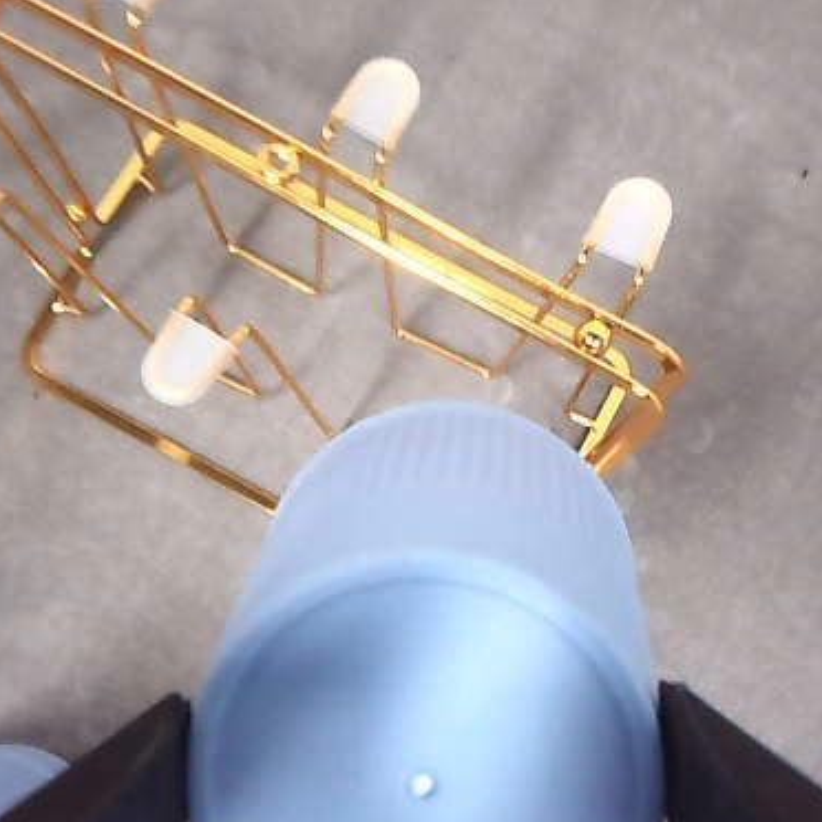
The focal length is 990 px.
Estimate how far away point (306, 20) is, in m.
0.44
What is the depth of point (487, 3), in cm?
44.3
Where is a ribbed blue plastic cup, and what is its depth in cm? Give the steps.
Pixel: (429, 754)
Endpoints: (197, 710), (652, 710)
Span in the image = 652 - 197 = 455 px
Physical span ≈ 5.3 cm
Depth = focal length × physical span / span in the image = 990 × 5.3 / 455 = 11.5 cm
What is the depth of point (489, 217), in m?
0.43
